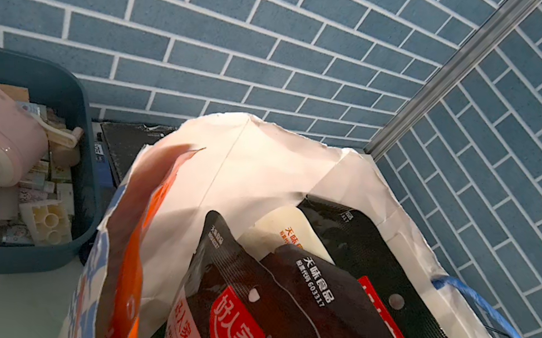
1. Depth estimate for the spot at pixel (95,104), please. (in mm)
Around 525 mm.
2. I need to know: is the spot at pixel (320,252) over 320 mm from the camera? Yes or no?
No
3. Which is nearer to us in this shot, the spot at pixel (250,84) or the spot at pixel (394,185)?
Looks like the spot at pixel (250,84).
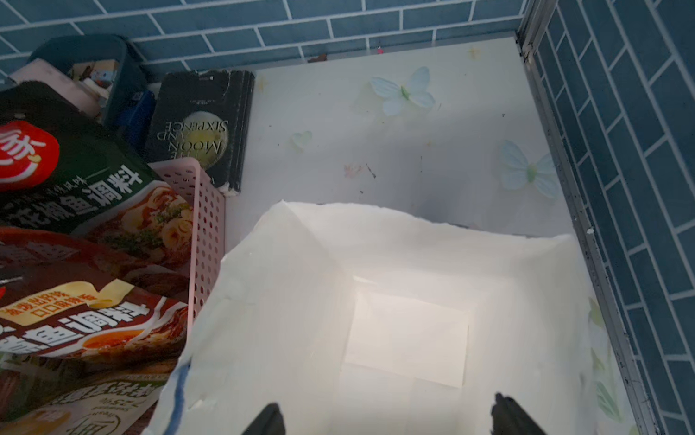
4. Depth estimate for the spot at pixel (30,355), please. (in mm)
Around 327 mm.
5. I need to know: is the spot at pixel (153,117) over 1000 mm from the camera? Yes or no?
No
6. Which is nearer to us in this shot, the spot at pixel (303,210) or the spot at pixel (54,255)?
Looks like the spot at pixel (303,210).
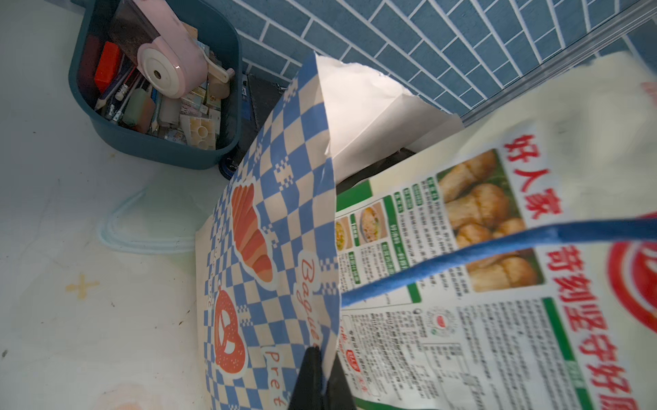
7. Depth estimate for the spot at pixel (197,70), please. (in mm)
Around 298 mm.
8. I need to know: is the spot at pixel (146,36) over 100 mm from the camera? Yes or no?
Yes
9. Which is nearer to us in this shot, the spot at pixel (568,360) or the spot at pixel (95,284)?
Looks like the spot at pixel (568,360).
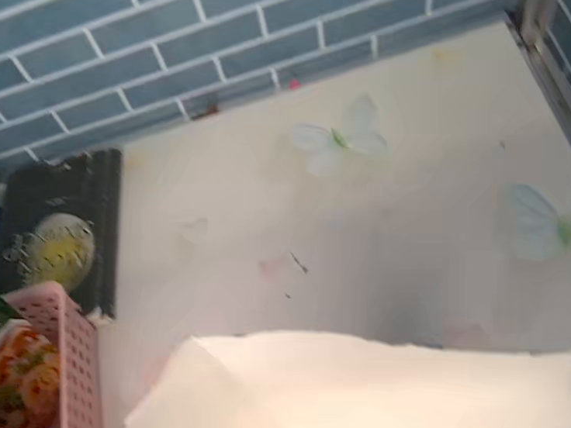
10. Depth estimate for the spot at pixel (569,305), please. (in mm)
Around 496 mm.
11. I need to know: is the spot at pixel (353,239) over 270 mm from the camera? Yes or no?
Yes
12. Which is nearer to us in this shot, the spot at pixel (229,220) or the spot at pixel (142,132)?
Looks like the spot at pixel (229,220).
